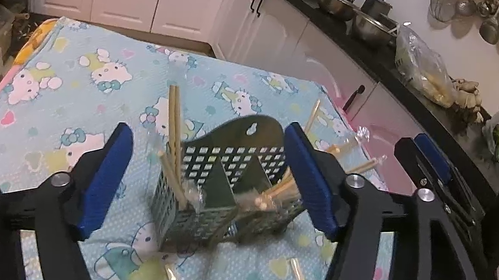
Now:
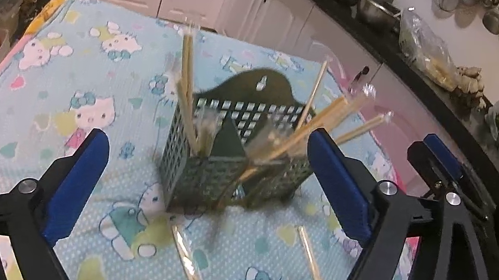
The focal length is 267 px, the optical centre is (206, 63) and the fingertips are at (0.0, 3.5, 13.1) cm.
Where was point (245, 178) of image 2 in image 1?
[236, 220]
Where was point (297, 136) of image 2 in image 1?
[289, 182]
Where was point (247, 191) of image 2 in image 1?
[239, 228]
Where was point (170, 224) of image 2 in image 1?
[163, 263]
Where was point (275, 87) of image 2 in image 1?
[266, 130]
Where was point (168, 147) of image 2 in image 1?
[159, 191]
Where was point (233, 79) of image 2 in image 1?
[222, 126]
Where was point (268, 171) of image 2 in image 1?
[258, 214]
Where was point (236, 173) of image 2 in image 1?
[226, 218]
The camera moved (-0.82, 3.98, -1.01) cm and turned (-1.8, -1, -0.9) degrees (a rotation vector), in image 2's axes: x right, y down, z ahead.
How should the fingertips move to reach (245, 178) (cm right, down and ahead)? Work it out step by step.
Match in image 1: (236, 220)
Lens distortion: too large to triangulate
Depth by eye ≈ 27.9 cm
Right of the camera ≈ 4.4 cm
Down from the camera ≈ 13.1 cm
Offset = (right, down, depth) - fingertips = (4.4, 13.1, 27.9) - (0.0, 3.5, 13.1) = (4.4, 9.6, 14.8) cm
Between the fingers? no
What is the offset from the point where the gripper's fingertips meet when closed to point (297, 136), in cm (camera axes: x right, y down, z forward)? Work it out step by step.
Match in image 1: (289, 182)
Lens distortion: too large to triangulate
Depth by eye ≈ 25.3 cm
Right of the camera ≈ 9.3 cm
Down from the camera ≈ 7.5 cm
Offset = (right, down, depth) - fingertips = (9.3, 7.5, 25.3) - (0.0, 3.5, 13.1) = (9.3, 4.0, 12.2) cm
Between the fingers? no
